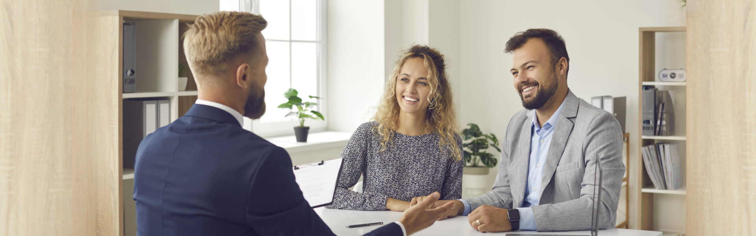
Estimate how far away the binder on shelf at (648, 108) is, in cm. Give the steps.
Endpoints: (649, 87), (649, 135)
Physical size ≈ 32.5 cm
Apparent size = 135 − 87 = 48 px
Focal length ≈ 540 px
Depth = focal length × physical size / apparent size = 540 × 32.5 / 48 = 365.6 cm
